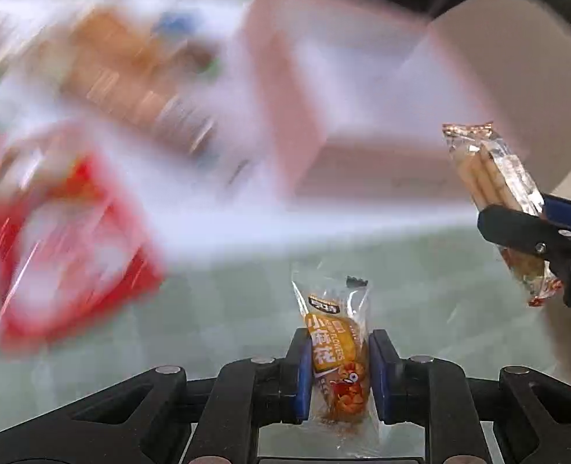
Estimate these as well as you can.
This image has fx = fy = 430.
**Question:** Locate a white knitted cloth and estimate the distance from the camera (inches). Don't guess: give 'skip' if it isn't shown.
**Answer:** skip

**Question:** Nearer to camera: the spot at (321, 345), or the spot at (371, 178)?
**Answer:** spot at (321, 345)

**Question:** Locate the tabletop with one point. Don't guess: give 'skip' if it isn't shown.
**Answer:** (231, 294)

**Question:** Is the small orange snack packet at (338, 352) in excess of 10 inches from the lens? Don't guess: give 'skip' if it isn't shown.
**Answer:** No.

